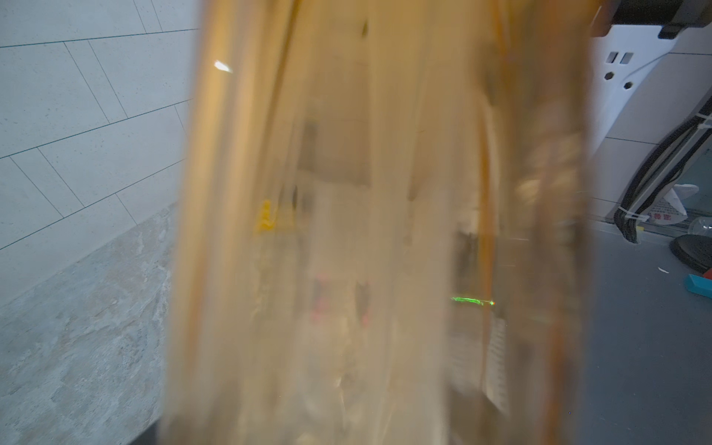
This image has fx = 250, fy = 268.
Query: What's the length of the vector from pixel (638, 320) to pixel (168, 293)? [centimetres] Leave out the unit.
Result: 77
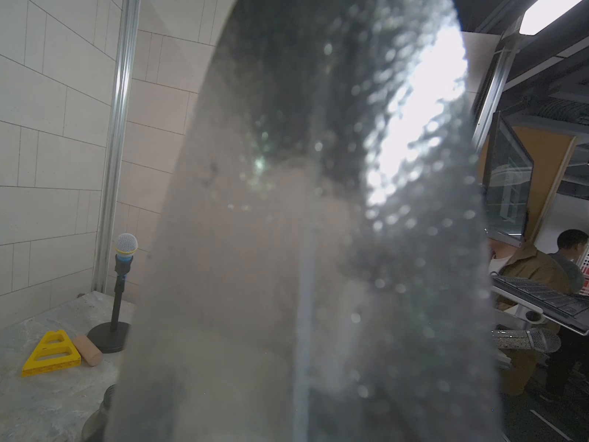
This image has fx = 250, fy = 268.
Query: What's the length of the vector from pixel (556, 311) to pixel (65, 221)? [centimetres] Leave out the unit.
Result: 115
